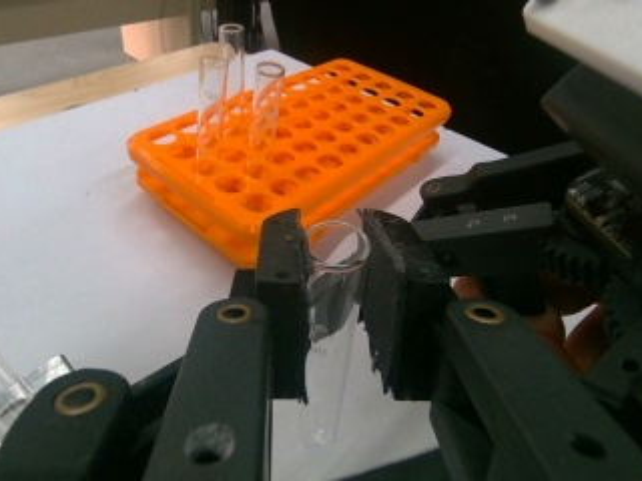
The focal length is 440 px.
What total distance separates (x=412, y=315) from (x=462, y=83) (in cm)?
106.8

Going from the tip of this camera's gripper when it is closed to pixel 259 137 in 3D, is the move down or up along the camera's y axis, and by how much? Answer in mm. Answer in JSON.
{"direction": "up", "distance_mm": 65}

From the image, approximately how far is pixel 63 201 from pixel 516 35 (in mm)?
928

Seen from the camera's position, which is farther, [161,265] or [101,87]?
[101,87]

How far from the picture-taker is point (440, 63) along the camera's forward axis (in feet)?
3.442

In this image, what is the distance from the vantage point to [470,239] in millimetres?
131

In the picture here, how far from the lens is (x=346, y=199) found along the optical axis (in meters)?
0.296

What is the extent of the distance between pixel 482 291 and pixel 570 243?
33mm

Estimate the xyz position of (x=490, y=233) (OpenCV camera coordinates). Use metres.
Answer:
(0.048, -0.002, 0.129)

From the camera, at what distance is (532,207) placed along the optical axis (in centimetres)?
13.1

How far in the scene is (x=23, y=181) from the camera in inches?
11.64

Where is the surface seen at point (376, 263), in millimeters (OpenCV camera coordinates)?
(12, 5, 95)

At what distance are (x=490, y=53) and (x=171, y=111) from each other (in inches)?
31.54

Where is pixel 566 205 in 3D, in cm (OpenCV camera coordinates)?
(6.8, -1.0, 12.6)

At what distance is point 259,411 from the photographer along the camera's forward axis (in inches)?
2.13

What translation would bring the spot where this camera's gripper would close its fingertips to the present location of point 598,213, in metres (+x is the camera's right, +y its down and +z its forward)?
(0.071, -0.013, 0.006)

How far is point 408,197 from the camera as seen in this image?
1.148 ft

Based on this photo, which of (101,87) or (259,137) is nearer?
(259,137)

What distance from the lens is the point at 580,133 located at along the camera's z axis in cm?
10.6

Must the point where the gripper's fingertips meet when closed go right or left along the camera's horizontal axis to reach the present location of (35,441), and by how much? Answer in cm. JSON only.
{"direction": "left", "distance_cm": 3.6}

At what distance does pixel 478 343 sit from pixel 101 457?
5.4 cm

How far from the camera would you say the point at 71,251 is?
25.7 cm

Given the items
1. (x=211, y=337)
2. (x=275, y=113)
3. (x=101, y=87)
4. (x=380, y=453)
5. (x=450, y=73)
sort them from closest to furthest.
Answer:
(x=211, y=337)
(x=380, y=453)
(x=275, y=113)
(x=101, y=87)
(x=450, y=73)

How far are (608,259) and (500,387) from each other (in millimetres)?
76

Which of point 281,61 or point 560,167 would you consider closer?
point 560,167

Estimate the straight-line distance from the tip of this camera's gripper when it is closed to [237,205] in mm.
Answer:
137

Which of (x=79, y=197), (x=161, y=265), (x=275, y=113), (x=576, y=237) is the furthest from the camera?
(x=79, y=197)
